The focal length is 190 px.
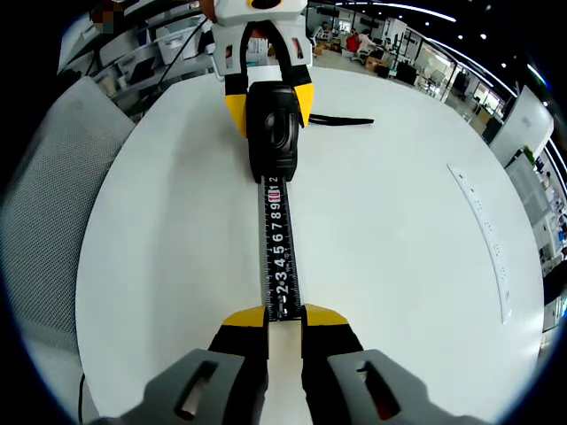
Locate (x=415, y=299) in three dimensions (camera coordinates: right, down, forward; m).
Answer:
(0.116, 0.073, 0.129)

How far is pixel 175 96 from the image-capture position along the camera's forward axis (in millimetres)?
311

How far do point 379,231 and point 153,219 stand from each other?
0.730 feet

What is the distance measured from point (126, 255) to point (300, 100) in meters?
0.236

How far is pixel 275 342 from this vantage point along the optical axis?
0.114m

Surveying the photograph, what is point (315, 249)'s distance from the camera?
151 mm

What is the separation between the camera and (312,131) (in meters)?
0.231

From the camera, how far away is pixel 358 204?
175 millimetres

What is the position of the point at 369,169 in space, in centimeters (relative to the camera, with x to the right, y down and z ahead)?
(9.9, -5.9, 20.2)

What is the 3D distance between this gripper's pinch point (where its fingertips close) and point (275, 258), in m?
0.037

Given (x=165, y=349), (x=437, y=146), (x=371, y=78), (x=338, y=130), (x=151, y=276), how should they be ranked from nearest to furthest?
1. (x=165, y=349)
2. (x=151, y=276)
3. (x=338, y=130)
4. (x=437, y=146)
5. (x=371, y=78)

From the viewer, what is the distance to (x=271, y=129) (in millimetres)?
137

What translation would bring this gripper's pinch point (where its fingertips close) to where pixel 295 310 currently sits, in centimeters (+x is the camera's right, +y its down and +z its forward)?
(0.2, -0.1, -1.0)

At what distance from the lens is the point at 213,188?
0.581ft

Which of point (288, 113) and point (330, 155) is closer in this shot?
point (288, 113)

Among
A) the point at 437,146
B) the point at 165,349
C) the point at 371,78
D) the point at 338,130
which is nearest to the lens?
the point at 165,349

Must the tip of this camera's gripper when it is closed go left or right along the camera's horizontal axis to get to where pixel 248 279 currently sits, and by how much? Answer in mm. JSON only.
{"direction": "left", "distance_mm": 33}

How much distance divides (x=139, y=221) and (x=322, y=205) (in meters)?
0.190

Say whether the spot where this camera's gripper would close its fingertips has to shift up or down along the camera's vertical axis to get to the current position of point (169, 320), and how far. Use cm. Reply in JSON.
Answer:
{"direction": "down", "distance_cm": 2.0}

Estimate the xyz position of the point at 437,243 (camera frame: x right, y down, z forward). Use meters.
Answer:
(0.167, 0.026, 0.158)

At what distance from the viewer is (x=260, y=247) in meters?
0.149

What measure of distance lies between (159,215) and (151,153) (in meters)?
0.120

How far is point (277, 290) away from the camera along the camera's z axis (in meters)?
0.122

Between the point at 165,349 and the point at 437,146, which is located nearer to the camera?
the point at 165,349

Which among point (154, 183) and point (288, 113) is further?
point (154, 183)

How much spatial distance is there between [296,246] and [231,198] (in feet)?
0.248

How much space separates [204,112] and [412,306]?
0.384 metres
